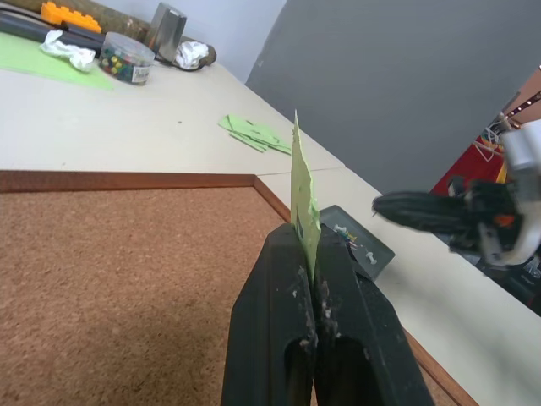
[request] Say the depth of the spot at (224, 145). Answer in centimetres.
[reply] Approximately 41.3 centimetres.
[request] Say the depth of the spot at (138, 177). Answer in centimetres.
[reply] Approximately 24.5 centimetres.
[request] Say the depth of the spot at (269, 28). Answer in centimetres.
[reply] Approximately 83.6 centimetres.
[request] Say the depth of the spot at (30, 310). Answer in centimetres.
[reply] Approximately 13.4 centimetres.
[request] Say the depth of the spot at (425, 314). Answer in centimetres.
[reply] Approximately 33.1 centimetres.
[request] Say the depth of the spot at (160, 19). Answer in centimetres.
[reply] Approximately 52.8 centimetres.
